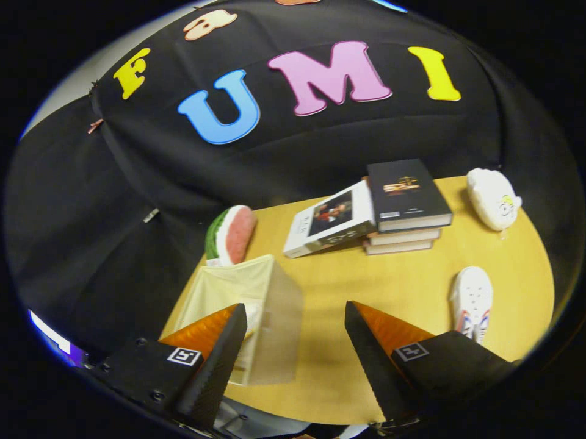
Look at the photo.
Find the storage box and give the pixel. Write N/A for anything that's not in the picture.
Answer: (260, 305)
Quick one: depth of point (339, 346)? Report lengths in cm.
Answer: ~31.5 centimeters
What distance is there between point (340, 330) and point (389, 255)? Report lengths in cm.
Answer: ~23.3 centimeters
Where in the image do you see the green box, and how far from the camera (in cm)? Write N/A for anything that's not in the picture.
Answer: N/A
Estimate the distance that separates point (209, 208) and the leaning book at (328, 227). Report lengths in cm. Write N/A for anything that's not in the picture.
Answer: ~73.5 centimeters
